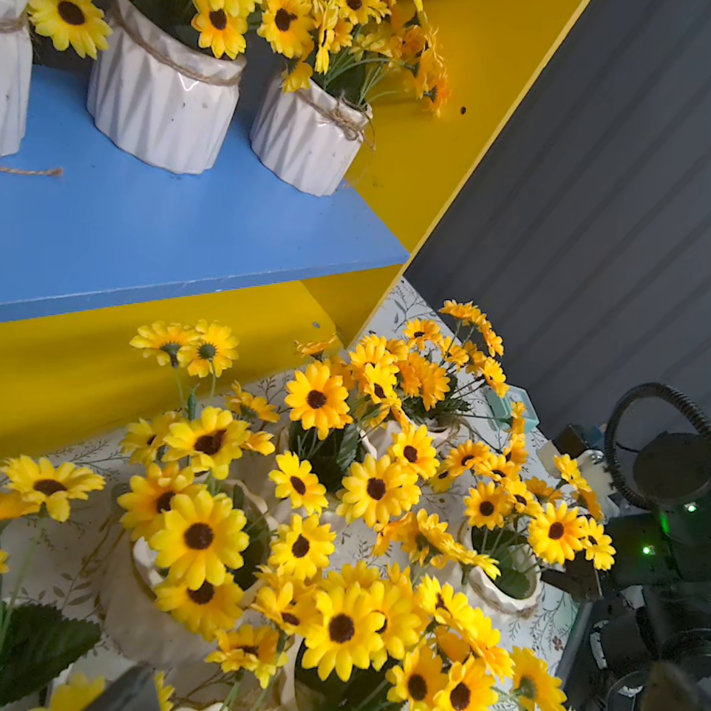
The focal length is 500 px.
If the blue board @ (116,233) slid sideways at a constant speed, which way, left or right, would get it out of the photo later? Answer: Right.
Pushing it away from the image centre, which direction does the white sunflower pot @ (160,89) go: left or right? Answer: Left.
